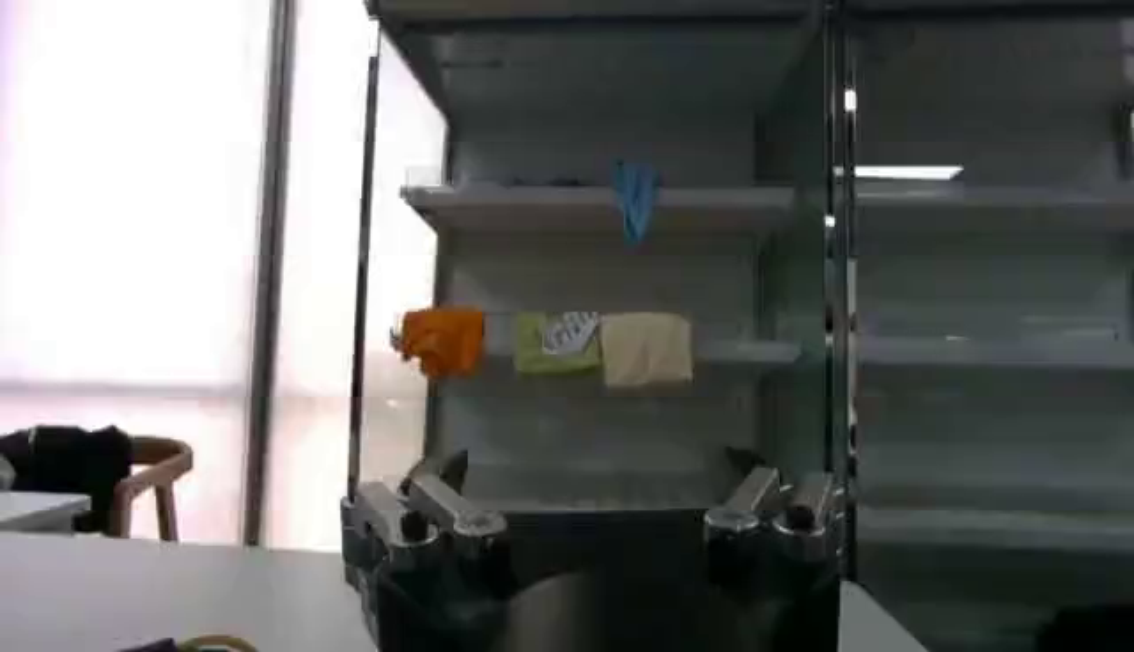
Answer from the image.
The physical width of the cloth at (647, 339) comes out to 18 cm.
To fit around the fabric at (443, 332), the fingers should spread 19 cm.
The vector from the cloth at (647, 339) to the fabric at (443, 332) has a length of 44 cm.
